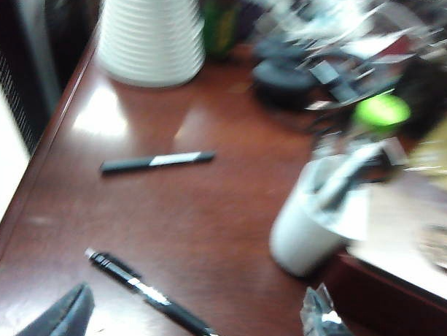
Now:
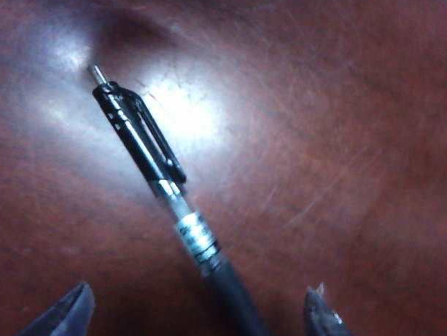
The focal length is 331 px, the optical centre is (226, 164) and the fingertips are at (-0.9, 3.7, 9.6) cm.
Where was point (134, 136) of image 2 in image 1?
[111, 269]
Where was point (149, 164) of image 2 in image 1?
[122, 275]
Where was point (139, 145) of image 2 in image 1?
[115, 271]
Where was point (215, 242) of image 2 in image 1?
[165, 295]
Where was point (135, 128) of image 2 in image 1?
[111, 266]
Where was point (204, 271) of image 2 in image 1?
[162, 308]
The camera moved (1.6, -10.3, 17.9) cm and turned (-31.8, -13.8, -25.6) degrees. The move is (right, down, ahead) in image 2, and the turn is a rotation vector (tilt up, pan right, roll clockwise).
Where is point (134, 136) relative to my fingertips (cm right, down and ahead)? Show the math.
In image 1: (111, 269)
Lens distortion: small
Corrected for the turn = (111, 269) rotated by (31.8, 13.8, 25.6) degrees = (202, 44)
Shift in y = 44 - 136 = -92 px
Pixels from centre = 44 - 164 = -120 px
Depth = (focal length * move down - pixels from centre * move ahead) / shift = (331 * (-10.3) - (-120) * 17.9) / (-92) = (-3409.3 - (-2148)) / (-92) = -1261.3 / (-92) = 13.7 cm
Right of the camera = (x - centre x) * depth / focal length = (134 - 226) * 13.7 / 331 = -3.8 cm
Down from the camera = (y - centre y) * depth / focal length = (136 - 164) * 13.7 / 331 = -1.2 cm
Offset = (right, down, depth) - fingertips = (-3.8, -1.2, 13.7) - (-0.9, 3.7, 9.6) = (-2.9, -4.9, 4.1) cm
Is that point where the fingertips would close? no
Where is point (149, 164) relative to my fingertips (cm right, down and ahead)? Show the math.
In image 1: (122, 275)
Lens distortion: small
Corrected for the turn = (122, 275) rotated by (31.8, 13.8, 25.6) degrees = (209, 54)
Shift in y = 54 - 164 = -110 px
Pixels from centre = 54 - 164 = -110 px
Depth = (focal length * move down - pixels from centre * move ahead) / shift = (331 * (-10.3) - (-110) * 17.9) / (-110) = (-3409.3 - (-1969)) / (-110) = -1440.3 / (-110) = 13.1 cm
Right of the camera = (x - centre x) * depth / focal length = (149 - 226) * 13.1 / 331 = -3.0 cm
Down from the camera = (y - centre y) * depth / focal length = (164 - 164) * 13.1 / 331 = 0.0 cm
Offset = (right, down, depth) - fingertips = (-3.0, 0.0, 13.1) - (-0.9, 3.7, 9.6) = (-2.1, -3.7, 3.5) cm
Is that point where the fingertips would close? no
